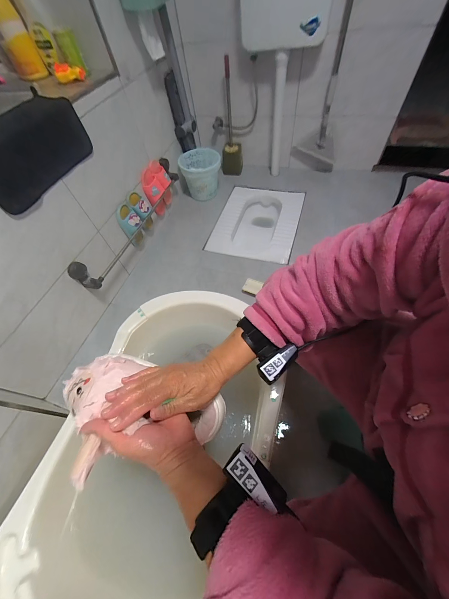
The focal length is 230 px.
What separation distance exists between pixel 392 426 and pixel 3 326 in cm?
90.8

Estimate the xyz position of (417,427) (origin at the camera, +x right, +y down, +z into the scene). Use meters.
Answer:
(0.173, 0.115, 0.211)

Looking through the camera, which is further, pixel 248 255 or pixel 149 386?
pixel 248 255

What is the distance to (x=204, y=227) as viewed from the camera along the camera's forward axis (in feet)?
4.17

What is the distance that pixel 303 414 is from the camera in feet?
2.48

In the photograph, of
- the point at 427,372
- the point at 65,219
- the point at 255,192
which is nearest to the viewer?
the point at 427,372

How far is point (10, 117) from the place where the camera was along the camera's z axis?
2.201 feet

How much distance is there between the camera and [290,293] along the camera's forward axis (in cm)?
34.5

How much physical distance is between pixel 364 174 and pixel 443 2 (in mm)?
618

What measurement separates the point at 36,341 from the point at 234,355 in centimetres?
73.8

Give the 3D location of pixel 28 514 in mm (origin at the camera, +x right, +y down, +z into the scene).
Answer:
(-419, 458, 501)

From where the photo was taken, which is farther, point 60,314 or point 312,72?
point 312,72

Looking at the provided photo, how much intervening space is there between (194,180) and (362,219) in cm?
94.5

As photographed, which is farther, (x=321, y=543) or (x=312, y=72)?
(x=312, y=72)

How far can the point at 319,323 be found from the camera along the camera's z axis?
0.34 m

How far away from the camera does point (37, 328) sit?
2.454 feet

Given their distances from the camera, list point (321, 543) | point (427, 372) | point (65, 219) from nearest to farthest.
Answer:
point (427, 372) < point (321, 543) < point (65, 219)

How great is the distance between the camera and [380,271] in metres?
0.25

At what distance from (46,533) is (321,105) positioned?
6.179 ft

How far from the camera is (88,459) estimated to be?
0.875ft

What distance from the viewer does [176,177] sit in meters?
1.17

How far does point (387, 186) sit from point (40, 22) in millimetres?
1629

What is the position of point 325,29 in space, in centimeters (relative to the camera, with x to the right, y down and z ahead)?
(40.0, -106.6, 91.7)
